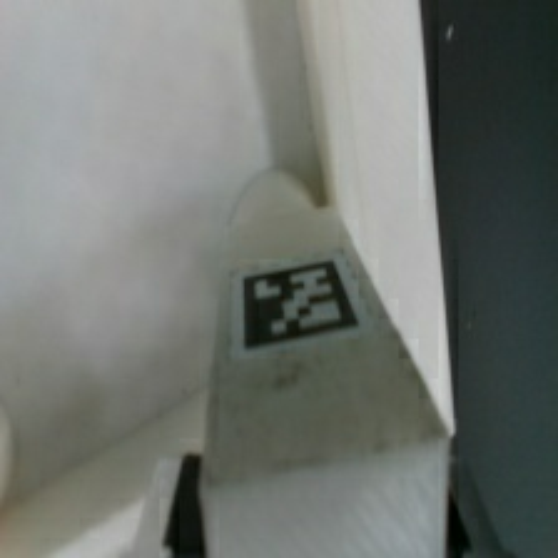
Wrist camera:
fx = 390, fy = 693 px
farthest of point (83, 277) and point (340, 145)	point (83, 277)
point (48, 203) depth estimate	13cm
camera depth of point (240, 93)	13cm
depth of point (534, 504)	18cm
